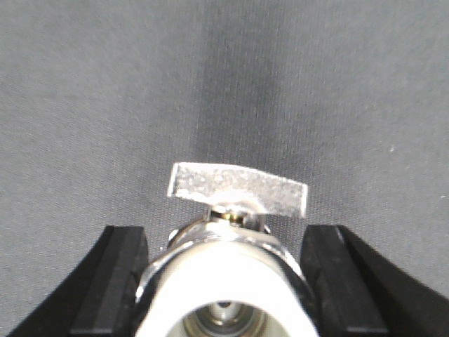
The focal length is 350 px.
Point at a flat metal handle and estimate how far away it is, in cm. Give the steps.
Location: (238, 188)
Endpoints: (170, 176), (306, 200)
Span in pixels = √((306 − 170)² + (200 − 176)²) = 138 px
Physical span ≈ 4.5 cm
Distance = focal length × physical span / span in pixels = 350 × 4.5 / 138 = 11.4 cm
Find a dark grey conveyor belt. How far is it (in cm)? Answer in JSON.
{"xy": [106, 84], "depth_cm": 26.1}
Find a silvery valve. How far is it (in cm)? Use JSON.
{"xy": [224, 274], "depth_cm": 8.5}
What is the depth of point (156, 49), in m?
0.264
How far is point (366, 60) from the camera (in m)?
0.264
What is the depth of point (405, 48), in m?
0.264
